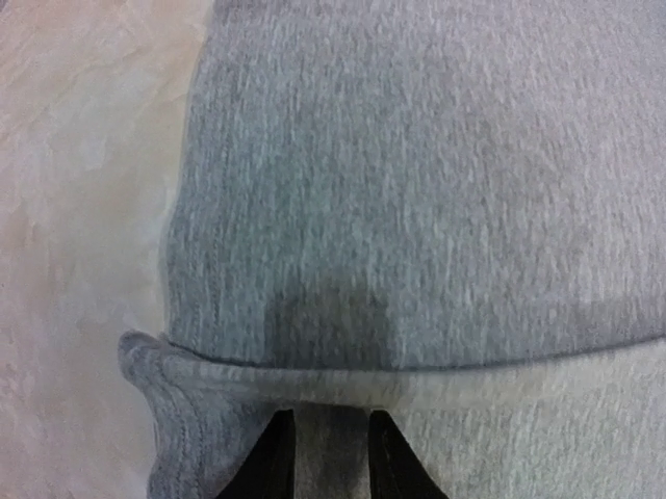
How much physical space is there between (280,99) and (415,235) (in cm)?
6.8

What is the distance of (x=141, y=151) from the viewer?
12.3 cm

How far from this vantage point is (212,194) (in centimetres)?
11.7

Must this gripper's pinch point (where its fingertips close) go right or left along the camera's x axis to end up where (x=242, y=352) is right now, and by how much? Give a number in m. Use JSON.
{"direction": "left", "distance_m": 0.028}

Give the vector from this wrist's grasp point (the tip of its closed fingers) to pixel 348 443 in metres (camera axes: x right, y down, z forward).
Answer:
(0.005, 0.010, 0.006)

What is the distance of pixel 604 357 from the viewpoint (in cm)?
9.5

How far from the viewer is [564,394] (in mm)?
95

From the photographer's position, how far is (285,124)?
0.12m

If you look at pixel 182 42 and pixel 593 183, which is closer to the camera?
pixel 593 183

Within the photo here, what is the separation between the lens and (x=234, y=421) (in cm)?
10.4

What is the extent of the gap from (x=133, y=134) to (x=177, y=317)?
76 millimetres

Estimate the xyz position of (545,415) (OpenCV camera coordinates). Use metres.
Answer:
(0.073, 0.058, 0.095)

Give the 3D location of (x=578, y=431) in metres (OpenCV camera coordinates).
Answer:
(0.088, 0.067, 0.092)

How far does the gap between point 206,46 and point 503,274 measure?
0.14 meters

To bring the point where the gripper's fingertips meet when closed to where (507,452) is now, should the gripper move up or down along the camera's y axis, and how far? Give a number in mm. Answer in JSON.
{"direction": "down", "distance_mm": 17}

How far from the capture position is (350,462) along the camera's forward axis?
0.10 metres

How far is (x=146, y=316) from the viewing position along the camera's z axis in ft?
0.37

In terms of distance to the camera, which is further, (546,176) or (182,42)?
(182,42)

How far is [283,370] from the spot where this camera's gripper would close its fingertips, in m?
0.02

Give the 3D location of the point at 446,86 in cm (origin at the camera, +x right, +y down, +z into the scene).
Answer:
(4.3, -5.8, 11.6)

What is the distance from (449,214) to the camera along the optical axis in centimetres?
10.9

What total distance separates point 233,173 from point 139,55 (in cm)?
8.5

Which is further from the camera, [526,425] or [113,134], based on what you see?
[113,134]

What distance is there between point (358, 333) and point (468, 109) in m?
0.09

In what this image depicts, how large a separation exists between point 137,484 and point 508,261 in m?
0.16
